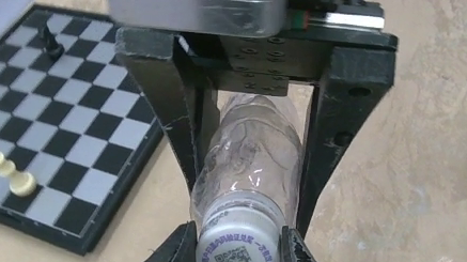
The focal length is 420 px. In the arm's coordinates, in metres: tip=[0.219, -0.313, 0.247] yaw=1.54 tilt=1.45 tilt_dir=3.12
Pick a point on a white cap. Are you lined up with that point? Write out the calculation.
White cap: pixel (238, 258)
Where the gripper would land if lowered vertically: (238, 236)
Offset right in the image ≈ 0.001 m
Offset up in the image ≈ -0.012 m
Image right, in the arm's axes = (cos(yaw), sin(yaw)) = (cos(1.54), sin(1.54)) = (0.031, 1.000)
Image up, in the arm's axes = (-sin(yaw), cos(yaw)) = (-1.000, 0.031)
Move = offset right × image right + offset up × image up = 0.001 × (0.031, 1.000) + (-0.012) × (-1.000, 0.031) = (0.012, 0.001) m
Goal = tip + move = (0.219, -0.313) + (0.012, 0.001) = (0.231, -0.312) m
Distance to move = √(0.012² + 0.001²) = 0.012 m
Lined up (within 0.02 m)? 0.012 < 0.02, so yes
